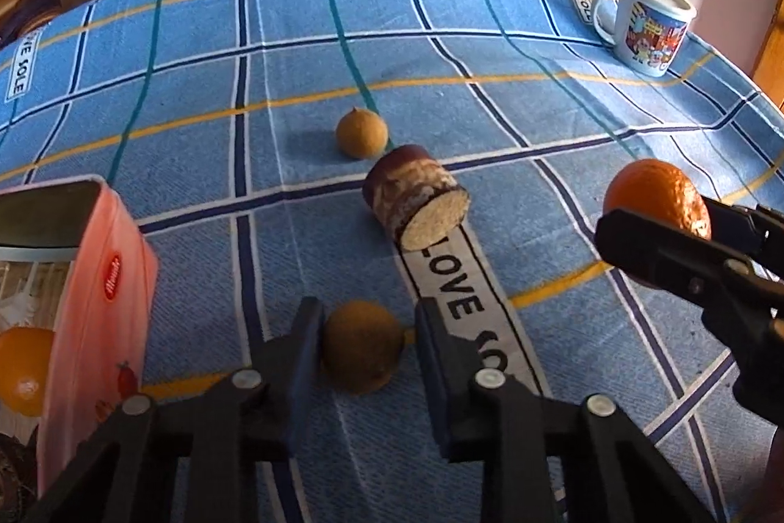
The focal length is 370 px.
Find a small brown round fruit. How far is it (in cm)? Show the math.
Location: (364, 353)
Edges: (322, 327), (397, 369)
Size in pixels = sqrt((397 - 322)^2 + (369 - 327)^2) = 86 px
Physical size ≈ 2.5 cm
Depth = focal length * physical size / size in pixels = 370 * 2.5 / 86 = 10.8 cm
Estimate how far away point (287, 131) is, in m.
0.196
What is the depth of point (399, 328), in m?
0.108
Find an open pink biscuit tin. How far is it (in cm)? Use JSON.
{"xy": [102, 285], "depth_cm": 9.3}
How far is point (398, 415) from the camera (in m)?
0.106
